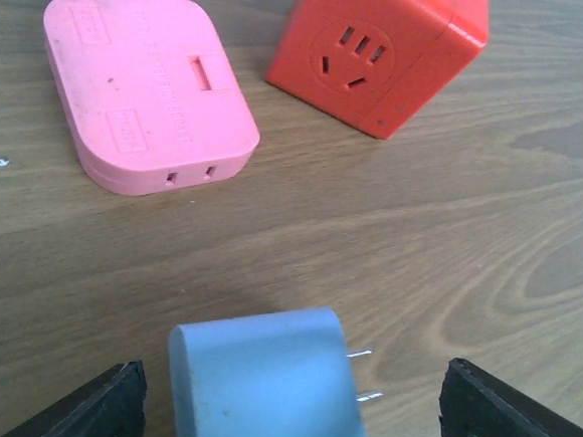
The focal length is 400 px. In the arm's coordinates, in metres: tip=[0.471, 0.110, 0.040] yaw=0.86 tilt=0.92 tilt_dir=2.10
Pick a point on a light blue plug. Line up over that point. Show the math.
Light blue plug: at (261, 393)
Where the gripper would land: (292, 386)
Gap right in the picture ≈ -0.008 m
Gap up in the picture ≈ -0.002 m
Picture right, in the arm's axes = (cos(yaw), sin(yaw)) = (cos(0.86), sin(0.86)) = (0.652, 0.758)
Picture up, in the arm's axes = (-sin(yaw), cos(yaw)) = (-0.758, 0.652)
Move = gap right · picture right + gap up · picture up = -0.008 · (0.652, 0.758) + (-0.002) · (-0.758, 0.652) = (-0.004, -0.007) m
Target = tip + move = (0.471, 0.110) + (-0.004, -0.007) = (0.467, 0.103) m
Distance to move = √((-0.004)² + (-0.007)²) = 0.008 m
Lined up to begin with (within 0.02 m)? 0.008 < 0.02, so yes
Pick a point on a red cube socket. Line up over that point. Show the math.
Red cube socket: at (376, 55)
Where the gripper would land: (292, 386)
Gap right in the picture ≈ 0.029 m
Gap up in the picture ≈ 0.111 m
Picture right, in the arm's axes = (cos(yaw), sin(yaw)) = (cos(0.86), sin(0.86)) = (0.652, 0.758)
Picture up, in the arm's axes = (-sin(yaw), cos(yaw)) = (-0.758, 0.652)
Move = gap right · picture right + gap up · picture up = 0.029 · (0.652, 0.758) + 0.111 · (-0.758, 0.652) = (-0.065, 0.094) m
Target = tip + move = (0.471, 0.110) + (-0.065, 0.094) = (0.406, 0.204) m
Distance to move = √((-0.065)² + 0.094²) = 0.114 m
Lined up to begin with (within 0.02 m)? 0.114 ≥ 0.02, so no
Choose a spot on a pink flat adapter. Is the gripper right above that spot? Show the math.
Pink flat adapter: at (145, 95)
Where the gripper would land: (292, 386)
Gap right in the picture ≈ -0.044 m
Gap up in the picture ≈ 0.082 m
Picture right, in the arm's axes = (cos(yaw), sin(yaw)) = (cos(0.86), sin(0.86)) = (0.652, 0.758)
Picture up, in the arm's axes = (-sin(yaw), cos(yaw)) = (-0.758, 0.652)
Move = gap right · picture right + gap up · picture up = -0.044 · (0.652, 0.758) + 0.082 · (-0.758, 0.652) = (-0.091, 0.020) m
Target = tip + move = (0.471, 0.110) + (-0.091, 0.020) = (0.380, 0.130) m
Distance to move = √((-0.091)² + 0.020²) = 0.093 m
Lined up (within 0.02 m)? 0.093 ≥ 0.02, so no
